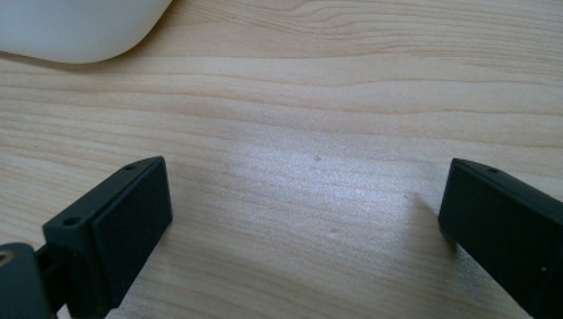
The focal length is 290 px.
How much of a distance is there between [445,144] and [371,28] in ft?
0.222

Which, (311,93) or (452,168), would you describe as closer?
(452,168)

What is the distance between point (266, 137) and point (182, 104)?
4.1cm

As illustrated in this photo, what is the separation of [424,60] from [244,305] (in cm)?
12.8

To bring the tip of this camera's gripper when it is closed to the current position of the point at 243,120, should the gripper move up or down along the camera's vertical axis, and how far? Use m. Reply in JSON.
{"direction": "up", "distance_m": 0.023}

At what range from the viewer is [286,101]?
0.413 feet

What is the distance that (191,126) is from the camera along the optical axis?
122 mm

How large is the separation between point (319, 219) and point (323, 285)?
22 mm

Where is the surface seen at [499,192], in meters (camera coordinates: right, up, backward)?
(0.052, -0.008, -0.068)

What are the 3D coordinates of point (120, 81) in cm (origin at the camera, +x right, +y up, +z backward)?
(-7.4, 3.6, -13.3)

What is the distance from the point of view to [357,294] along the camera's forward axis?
95mm

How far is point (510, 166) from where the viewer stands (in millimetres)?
112

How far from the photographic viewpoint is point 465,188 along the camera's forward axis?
0.256 feet

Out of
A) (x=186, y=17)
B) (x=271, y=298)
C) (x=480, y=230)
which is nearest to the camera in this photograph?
(x=480, y=230)

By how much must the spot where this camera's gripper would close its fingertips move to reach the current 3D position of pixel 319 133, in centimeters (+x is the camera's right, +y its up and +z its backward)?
(0.7, 1.7, -0.7)

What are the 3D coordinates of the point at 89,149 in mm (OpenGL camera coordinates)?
(-78, 4, -117)

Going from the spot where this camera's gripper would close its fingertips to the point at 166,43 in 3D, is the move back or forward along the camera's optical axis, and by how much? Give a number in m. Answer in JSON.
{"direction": "forward", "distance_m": 0.029}

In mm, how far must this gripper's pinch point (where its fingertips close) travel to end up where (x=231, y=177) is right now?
28

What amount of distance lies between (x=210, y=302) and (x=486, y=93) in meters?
0.139

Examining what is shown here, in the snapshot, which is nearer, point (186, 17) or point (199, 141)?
point (199, 141)

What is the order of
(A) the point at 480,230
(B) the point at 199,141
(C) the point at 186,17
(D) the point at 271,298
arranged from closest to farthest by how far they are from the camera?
(A) the point at 480,230 < (D) the point at 271,298 < (B) the point at 199,141 < (C) the point at 186,17

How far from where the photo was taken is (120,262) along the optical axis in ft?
0.200

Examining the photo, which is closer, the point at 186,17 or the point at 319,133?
the point at 319,133

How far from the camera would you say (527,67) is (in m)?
0.130

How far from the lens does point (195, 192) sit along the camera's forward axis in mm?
111

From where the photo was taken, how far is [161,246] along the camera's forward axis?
0.101m

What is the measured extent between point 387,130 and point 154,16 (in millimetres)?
118
